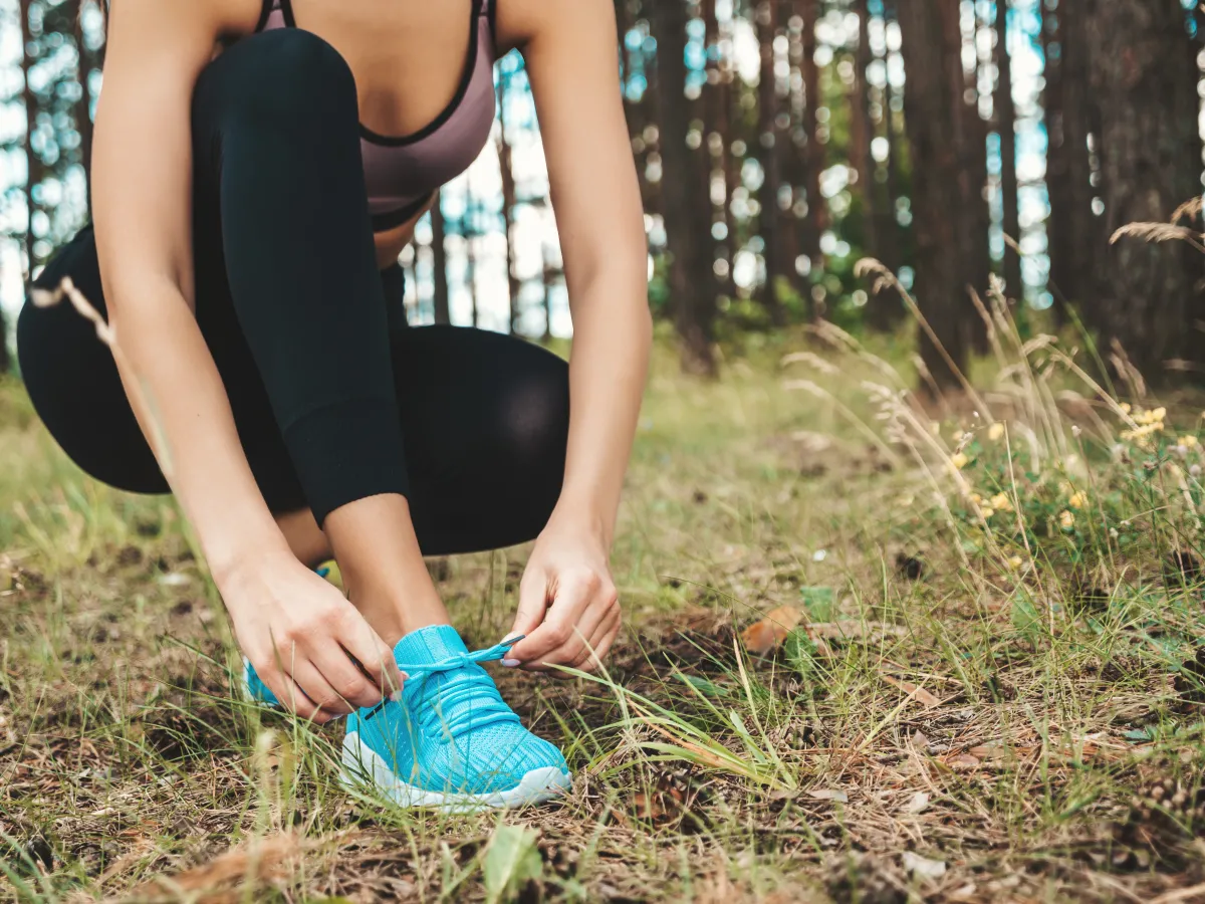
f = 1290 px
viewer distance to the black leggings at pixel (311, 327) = 1043mm
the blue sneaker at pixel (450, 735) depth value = 943mm
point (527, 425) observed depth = 1274mm
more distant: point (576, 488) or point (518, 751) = Point (576, 488)
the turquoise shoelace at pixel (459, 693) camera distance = 994mm
